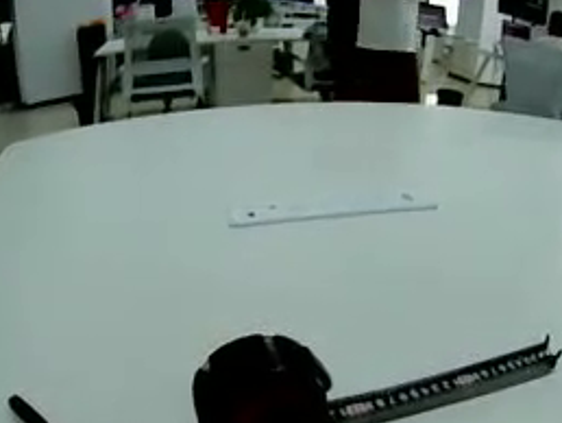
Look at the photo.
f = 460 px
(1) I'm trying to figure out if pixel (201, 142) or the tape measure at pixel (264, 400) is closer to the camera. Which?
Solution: The tape measure at pixel (264, 400).
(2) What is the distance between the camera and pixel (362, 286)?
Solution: 455 mm.
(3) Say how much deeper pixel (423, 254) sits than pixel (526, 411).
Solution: 208 mm.
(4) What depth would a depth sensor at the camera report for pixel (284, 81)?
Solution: 3670 mm.
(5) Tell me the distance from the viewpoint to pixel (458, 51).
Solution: 4729 mm.
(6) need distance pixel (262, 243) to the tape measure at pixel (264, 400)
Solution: 286 mm.
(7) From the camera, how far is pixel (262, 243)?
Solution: 528 mm.
